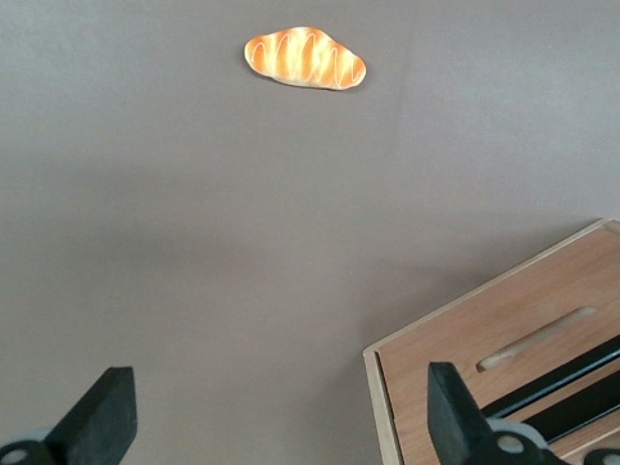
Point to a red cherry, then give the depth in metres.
No red cherry in view, so I can't say.
How far ahead of the fingertips, along the gripper's axis, is the small striped bread roll?
Roughly 0.393 m ahead of the tips.
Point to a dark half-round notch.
This image doesn't seem to have a dark half-round notch in it.
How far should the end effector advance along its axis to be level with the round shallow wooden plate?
I'd need a view that shows the round shallow wooden plate, and this one doesn't.
